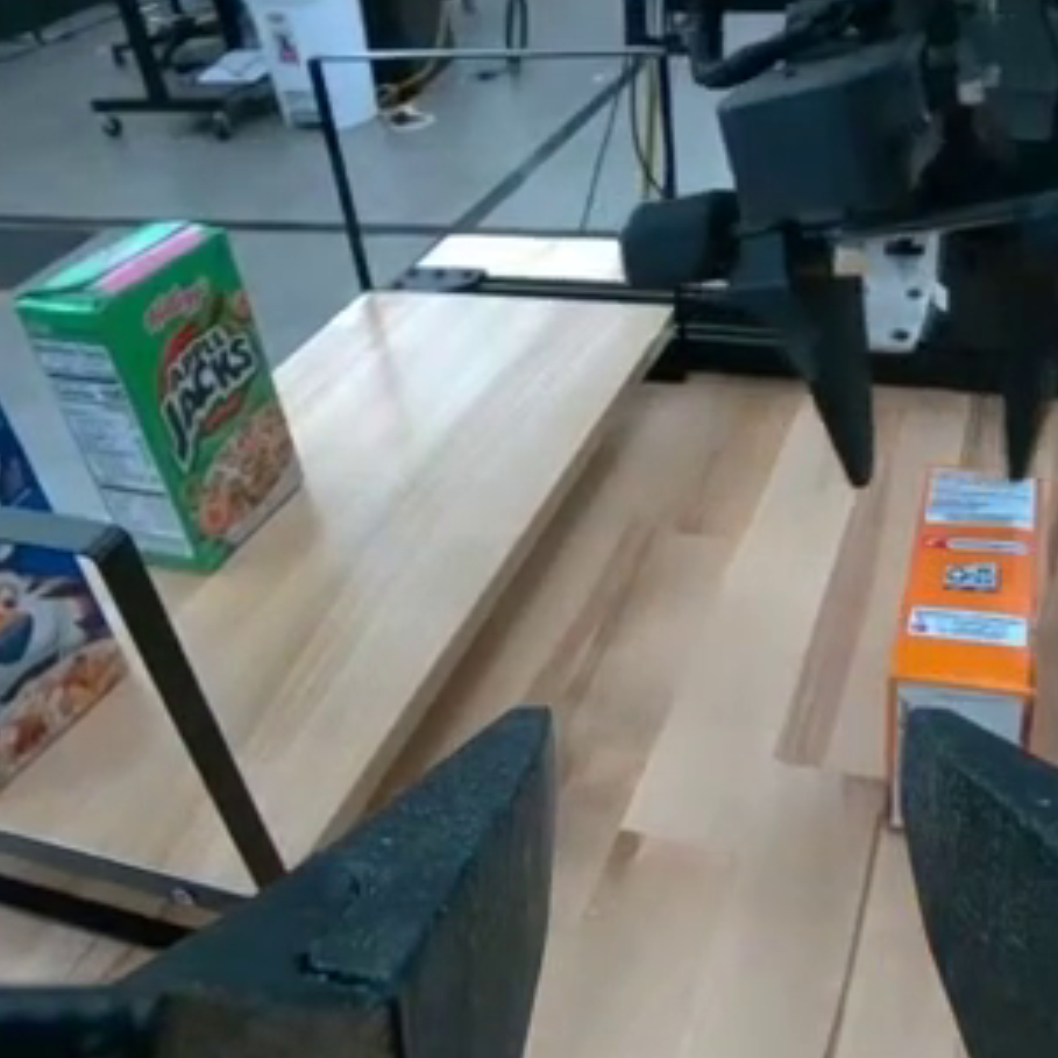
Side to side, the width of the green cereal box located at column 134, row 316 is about 7.9 cm.
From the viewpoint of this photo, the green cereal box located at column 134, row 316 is 40.7 cm away.
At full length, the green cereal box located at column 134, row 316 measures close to 12.6 cm.
